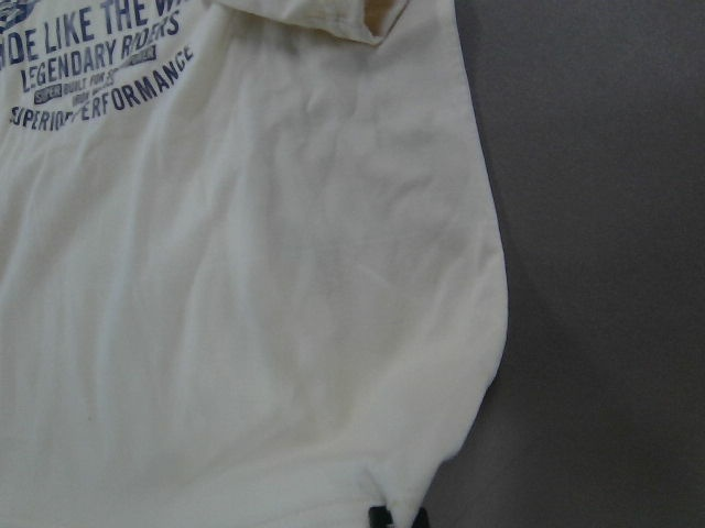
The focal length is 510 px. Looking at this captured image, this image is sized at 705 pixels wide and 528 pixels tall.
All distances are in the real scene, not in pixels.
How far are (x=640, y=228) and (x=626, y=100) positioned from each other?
46mm

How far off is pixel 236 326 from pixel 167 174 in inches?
3.15

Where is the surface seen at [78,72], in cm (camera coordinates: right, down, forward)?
(-14.2, -9.8, 26.1)

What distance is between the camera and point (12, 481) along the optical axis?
277mm

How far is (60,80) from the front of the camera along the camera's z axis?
0.266m

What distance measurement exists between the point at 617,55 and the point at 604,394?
0.123 metres

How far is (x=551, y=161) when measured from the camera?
190 millimetres

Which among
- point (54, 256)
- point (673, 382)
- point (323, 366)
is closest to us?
point (673, 382)

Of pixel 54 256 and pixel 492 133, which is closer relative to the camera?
pixel 492 133

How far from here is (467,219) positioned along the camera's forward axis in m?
0.199

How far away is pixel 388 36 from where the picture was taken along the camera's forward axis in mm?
206

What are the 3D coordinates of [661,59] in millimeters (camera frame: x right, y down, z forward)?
(108, -71, 178)

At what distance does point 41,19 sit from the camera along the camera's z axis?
10.64 inches

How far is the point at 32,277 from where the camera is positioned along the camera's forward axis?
0.891 feet

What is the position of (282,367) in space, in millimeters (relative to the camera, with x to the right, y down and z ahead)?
(-31, 46, 223)

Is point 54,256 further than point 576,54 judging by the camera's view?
Yes

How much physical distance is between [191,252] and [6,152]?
13.4 centimetres

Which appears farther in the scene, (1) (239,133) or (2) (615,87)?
(1) (239,133)

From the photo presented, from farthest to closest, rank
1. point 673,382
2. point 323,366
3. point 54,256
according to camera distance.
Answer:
point 54,256 > point 323,366 > point 673,382

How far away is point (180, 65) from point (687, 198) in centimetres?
21.8

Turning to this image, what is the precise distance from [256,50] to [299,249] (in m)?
0.091

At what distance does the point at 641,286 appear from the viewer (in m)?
0.181

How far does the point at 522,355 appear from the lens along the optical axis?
0.194 metres
